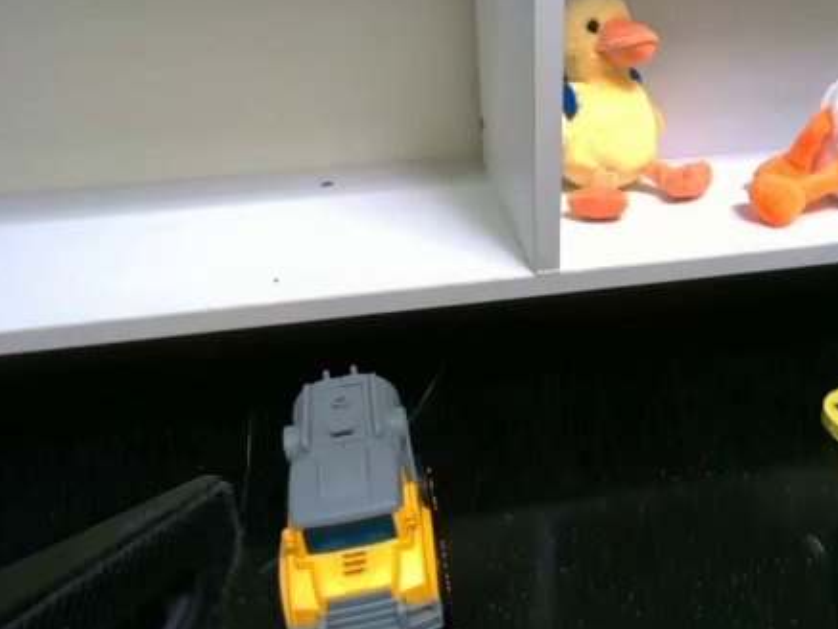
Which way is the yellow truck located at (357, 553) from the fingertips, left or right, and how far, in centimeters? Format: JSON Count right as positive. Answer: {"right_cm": -5.7}
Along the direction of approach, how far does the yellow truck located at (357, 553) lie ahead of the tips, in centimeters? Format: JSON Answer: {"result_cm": 8.8}
